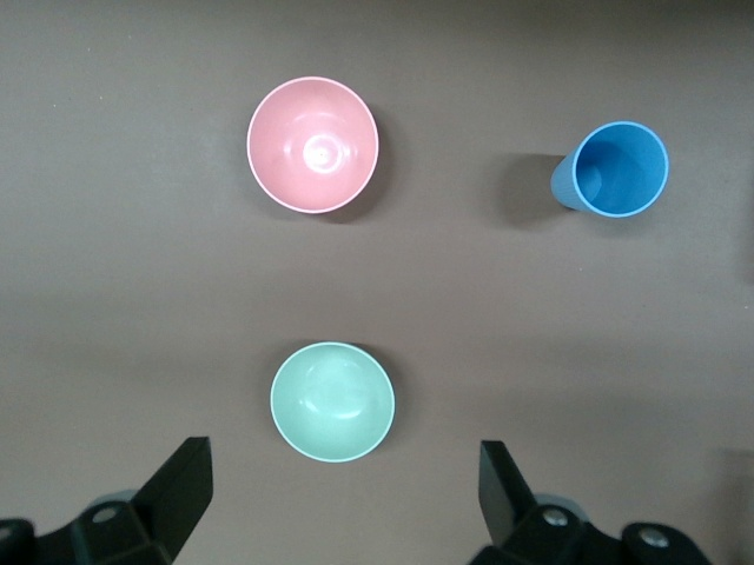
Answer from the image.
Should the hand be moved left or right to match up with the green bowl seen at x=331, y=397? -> Left.
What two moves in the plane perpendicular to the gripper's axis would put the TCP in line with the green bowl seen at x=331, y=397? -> 0.043 m to the left, 0.117 m down.
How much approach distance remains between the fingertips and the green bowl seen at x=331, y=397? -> 0.367 m.
